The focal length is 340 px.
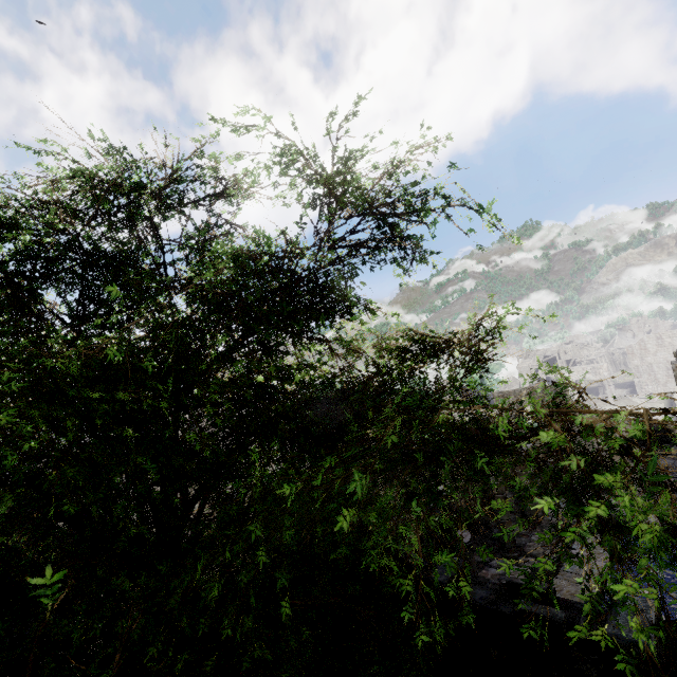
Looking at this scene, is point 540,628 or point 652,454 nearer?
point 652,454

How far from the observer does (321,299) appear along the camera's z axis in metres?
3.92

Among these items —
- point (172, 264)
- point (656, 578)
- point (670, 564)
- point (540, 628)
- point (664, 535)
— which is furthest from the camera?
point (172, 264)

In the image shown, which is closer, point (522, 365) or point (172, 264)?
point (172, 264)

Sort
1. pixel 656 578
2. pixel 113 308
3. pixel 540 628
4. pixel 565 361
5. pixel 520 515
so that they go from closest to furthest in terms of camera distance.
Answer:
pixel 656 578, pixel 540 628, pixel 113 308, pixel 520 515, pixel 565 361

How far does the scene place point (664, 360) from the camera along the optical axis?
177 feet

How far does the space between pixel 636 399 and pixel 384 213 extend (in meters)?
71.3

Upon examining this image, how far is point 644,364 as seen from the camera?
5575 centimetres

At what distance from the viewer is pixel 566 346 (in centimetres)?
7300

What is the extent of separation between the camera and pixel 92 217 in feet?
12.6

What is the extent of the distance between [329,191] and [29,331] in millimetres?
4304

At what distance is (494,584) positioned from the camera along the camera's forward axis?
18.3 feet

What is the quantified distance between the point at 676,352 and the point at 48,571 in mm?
26374

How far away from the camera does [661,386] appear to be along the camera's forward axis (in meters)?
54.3

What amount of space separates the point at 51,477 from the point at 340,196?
3.25 metres

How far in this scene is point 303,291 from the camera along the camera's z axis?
4.32 m

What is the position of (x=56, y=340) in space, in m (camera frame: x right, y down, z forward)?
(-2.32, 0.01, 2.79)

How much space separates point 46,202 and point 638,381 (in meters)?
72.8

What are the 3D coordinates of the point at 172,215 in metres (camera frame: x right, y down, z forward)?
(-2.19, -1.63, 4.48)

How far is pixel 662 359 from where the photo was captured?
2131 inches

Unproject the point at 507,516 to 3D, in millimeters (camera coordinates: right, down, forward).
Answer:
(7103, 7504, 14250)

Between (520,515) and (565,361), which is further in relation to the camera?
(565,361)

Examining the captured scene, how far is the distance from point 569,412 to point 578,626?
1410mm
